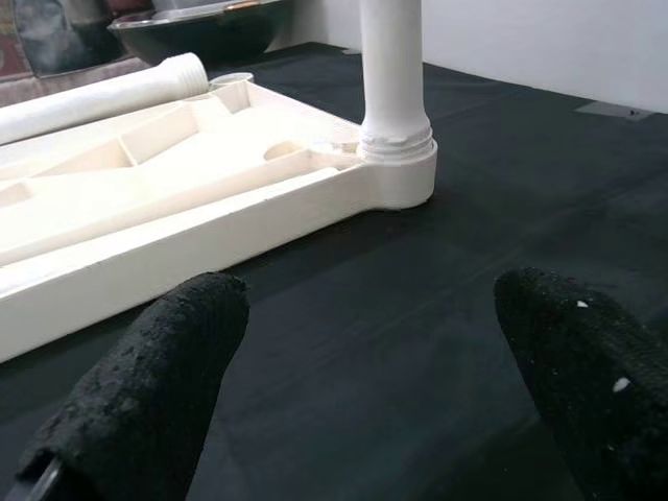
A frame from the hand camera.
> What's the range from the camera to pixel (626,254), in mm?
226
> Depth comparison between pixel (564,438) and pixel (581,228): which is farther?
pixel (581,228)
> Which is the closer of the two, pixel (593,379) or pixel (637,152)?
pixel (593,379)
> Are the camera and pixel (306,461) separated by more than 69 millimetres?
Yes.
